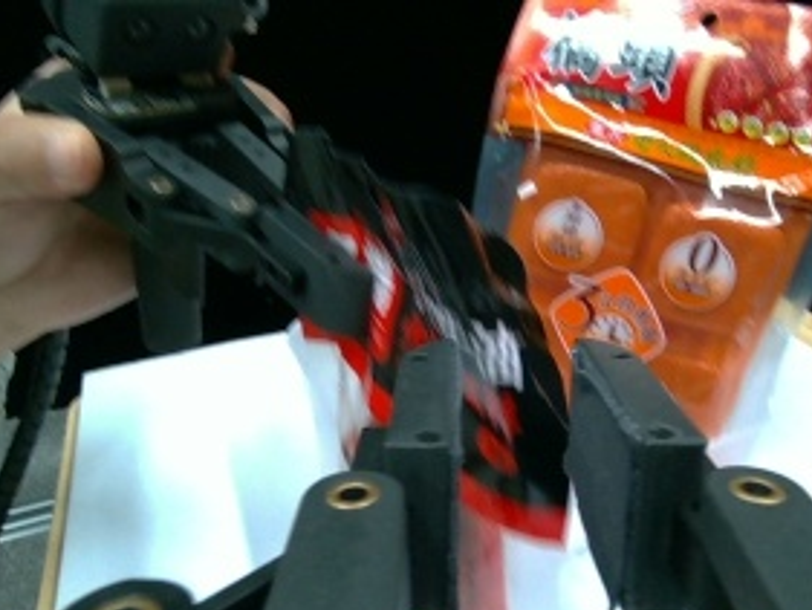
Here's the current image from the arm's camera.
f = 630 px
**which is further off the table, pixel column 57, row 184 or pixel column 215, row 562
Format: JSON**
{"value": "pixel column 57, row 184"}

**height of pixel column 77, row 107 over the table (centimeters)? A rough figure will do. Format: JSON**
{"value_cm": 22}

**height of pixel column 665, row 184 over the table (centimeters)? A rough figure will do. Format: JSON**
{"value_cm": 16}

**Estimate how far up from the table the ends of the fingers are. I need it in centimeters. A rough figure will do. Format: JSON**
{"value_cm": 19}

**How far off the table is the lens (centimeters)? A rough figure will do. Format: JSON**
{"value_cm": 26}

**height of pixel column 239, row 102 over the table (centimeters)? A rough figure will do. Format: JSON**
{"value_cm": 21}

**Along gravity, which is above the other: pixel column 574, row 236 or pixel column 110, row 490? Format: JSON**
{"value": "pixel column 574, row 236"}

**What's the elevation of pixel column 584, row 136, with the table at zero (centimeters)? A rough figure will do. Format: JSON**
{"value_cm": 17}

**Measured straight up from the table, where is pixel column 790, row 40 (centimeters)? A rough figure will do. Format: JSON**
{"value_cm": 22}

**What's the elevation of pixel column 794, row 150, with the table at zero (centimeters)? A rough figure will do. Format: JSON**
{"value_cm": 17}

